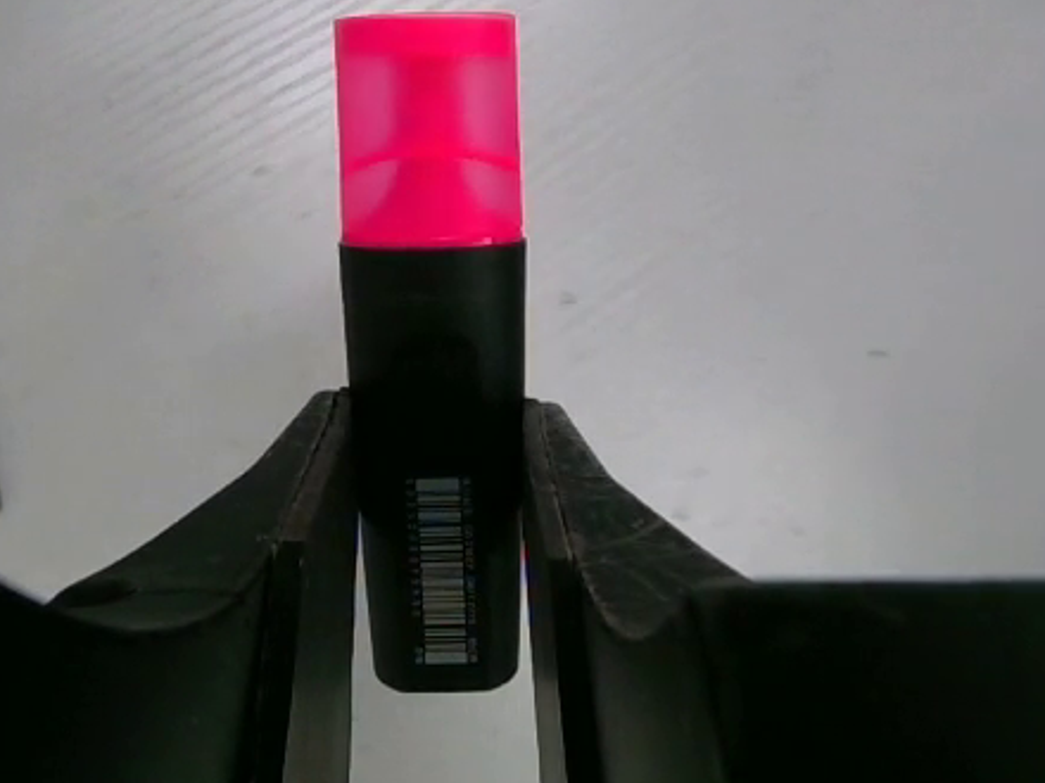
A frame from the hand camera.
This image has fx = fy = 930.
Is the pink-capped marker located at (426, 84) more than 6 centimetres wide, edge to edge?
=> no
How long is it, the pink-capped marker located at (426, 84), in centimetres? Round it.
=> 10 centimetres
